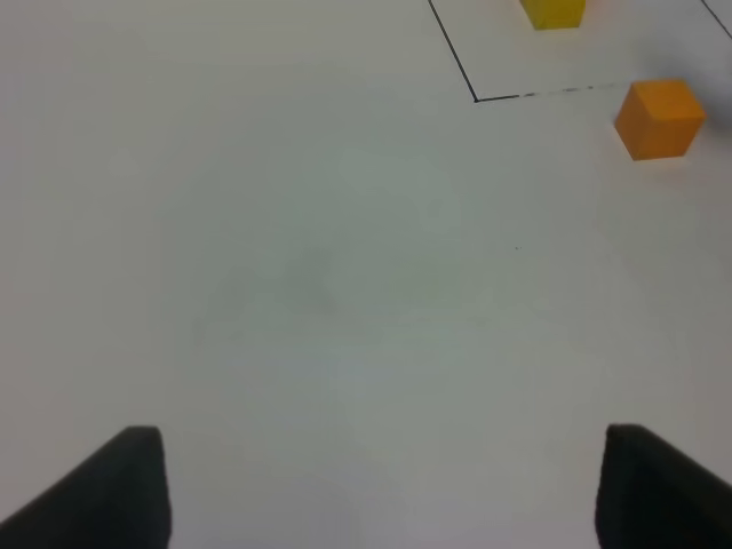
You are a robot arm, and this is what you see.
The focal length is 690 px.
Distance of pixel (x=309, y=39) from the lens? (Unit: mm) -> 572
Give me the range from the camera to pixel (x=87, y=265). (Unit: mm) -> 437
Which is the more faraway one, pixel (x=201, y=220) or pixel (x=466, y=92)? -> pixel (x=466, y=92)
